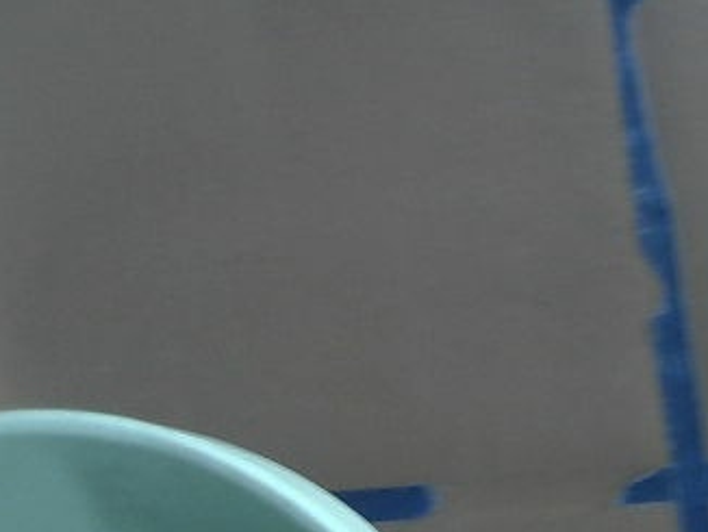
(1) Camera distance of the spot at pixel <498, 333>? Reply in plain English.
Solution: The spot at pixel <498, 333> sits about 28 cm away.
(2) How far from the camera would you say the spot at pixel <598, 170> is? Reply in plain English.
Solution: The spot at pixel <598, 170> sits about 28 cm away.
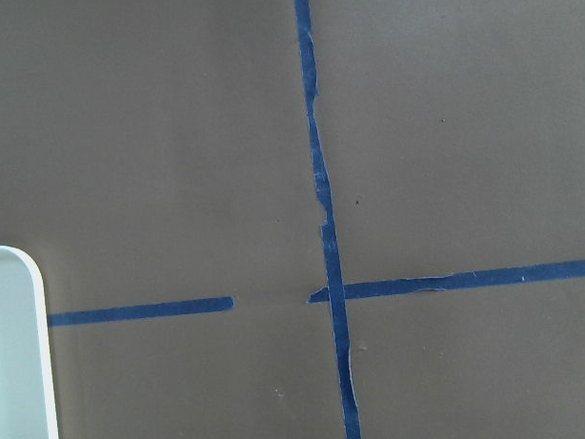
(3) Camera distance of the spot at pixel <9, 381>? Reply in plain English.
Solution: The spot at pixel <9, 381> sits about 35 cm away.
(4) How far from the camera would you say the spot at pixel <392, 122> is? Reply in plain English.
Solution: The spot at pixel <392, 122> sits about 29 cm away.
